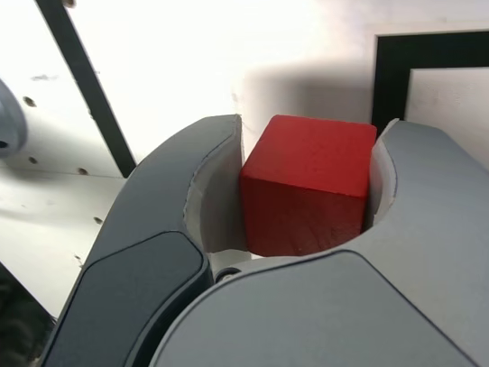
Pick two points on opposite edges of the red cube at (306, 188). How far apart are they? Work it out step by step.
Actual span ≈ 3.7 cm
Edge pixels: (240, 182), (367, 195)
Span in the image = sqrt((367 - 240)^2 + (195 - 182)^2) = 128 px
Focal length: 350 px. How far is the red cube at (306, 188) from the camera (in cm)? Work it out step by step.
Distance from the camera = focal length * actual span / span in the image = 350 * 3.7 / 128 = 10.1 cm
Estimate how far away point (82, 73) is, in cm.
23.2
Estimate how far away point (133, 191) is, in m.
0.087
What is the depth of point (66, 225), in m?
0.370
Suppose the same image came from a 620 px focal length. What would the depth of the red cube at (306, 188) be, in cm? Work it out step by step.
Distance from the camera = focal length * actual span / span in the image = 620 * 3.7 / 128 = 17.9 cm
